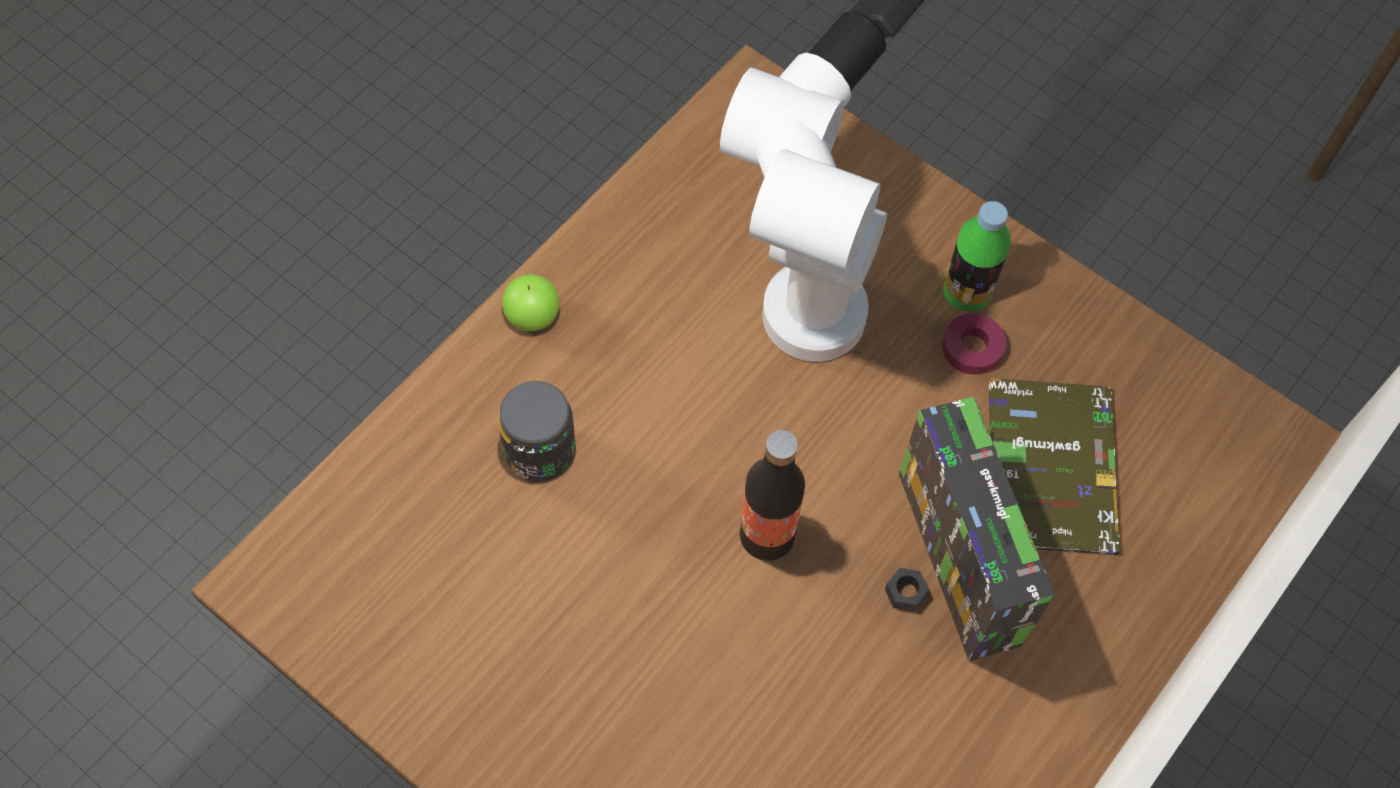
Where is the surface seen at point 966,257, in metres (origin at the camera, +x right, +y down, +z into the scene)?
(0.295, -0.151, 1.812)

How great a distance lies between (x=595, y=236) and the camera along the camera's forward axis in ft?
6.351

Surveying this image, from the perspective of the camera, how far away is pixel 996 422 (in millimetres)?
1827

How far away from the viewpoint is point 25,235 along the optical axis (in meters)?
2.985

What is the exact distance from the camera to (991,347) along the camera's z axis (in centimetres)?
185.9

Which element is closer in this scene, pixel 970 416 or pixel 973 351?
pixel 970 416

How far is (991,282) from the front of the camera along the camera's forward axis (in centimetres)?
185.1

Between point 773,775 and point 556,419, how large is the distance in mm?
428

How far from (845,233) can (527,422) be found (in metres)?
0.411

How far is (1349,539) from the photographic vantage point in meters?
2.776

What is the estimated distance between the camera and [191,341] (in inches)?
113.95

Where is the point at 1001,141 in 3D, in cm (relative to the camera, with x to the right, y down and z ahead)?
(57.8, -48.4, 313.2)

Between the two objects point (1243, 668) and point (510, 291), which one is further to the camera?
point (1243, 668)

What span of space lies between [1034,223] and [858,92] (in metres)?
0.433

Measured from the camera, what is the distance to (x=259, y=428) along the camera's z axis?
2821mm

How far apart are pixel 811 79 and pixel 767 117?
6.5 cm

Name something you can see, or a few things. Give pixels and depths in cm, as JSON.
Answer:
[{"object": "bottle", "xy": [978, 258], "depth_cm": 180.1}, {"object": "box", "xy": [973, 529], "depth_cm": 160.4}]

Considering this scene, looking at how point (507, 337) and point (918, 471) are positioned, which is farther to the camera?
point (507, 337)
